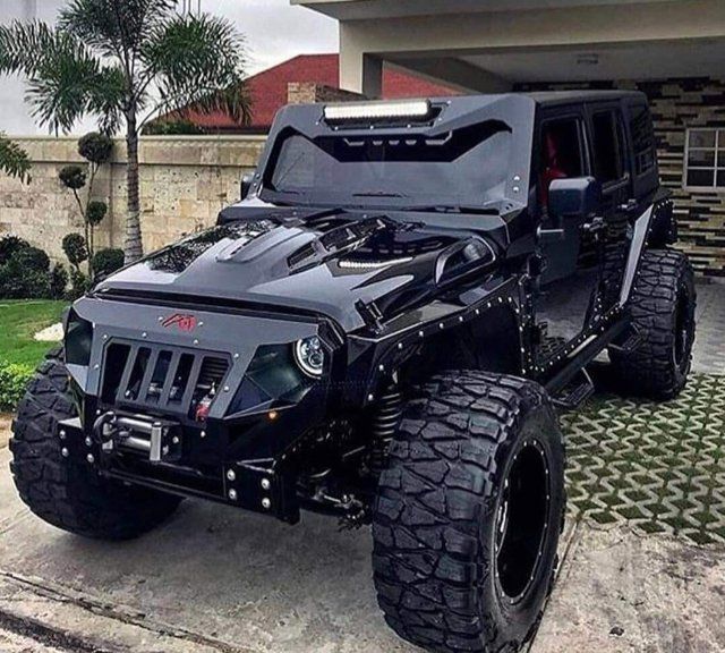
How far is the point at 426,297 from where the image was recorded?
299 cm

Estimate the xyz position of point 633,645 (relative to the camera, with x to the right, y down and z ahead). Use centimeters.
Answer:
(96, 112, 288)

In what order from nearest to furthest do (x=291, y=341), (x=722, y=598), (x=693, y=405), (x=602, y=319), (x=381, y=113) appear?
1. (x=291, y=341)
2. (x=722, y=598)
3. (x=381, y=113)
4. (x=602, y=319)
5. (x=693, y=405)

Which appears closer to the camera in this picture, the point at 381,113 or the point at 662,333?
the point at 381,113

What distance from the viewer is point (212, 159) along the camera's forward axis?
9.49 m

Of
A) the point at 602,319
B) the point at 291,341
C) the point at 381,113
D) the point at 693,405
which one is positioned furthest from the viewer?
the point at 693,405

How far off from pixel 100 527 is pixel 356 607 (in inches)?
45.5

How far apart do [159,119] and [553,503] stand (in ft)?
26.8

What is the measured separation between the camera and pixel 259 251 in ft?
10.00

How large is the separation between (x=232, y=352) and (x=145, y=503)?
54.7 inches

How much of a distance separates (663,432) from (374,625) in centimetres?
274

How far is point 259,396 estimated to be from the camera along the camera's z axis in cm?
254

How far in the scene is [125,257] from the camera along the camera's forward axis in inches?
380

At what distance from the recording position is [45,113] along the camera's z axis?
28.5 ft

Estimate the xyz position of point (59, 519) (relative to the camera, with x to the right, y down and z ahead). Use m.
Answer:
(-1.25, 0.80, 3.38)

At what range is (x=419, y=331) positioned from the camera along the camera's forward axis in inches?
111

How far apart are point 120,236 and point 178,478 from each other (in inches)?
330

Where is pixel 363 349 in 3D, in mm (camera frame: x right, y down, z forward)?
(2, 74, 2605)

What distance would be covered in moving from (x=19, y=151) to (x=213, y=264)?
908 centimetres

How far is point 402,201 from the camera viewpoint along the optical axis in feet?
12.5

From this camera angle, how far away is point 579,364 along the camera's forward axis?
4438 mm

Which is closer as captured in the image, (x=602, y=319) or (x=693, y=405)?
(x=602, y=319)

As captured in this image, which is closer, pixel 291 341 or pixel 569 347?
pixel 291 341
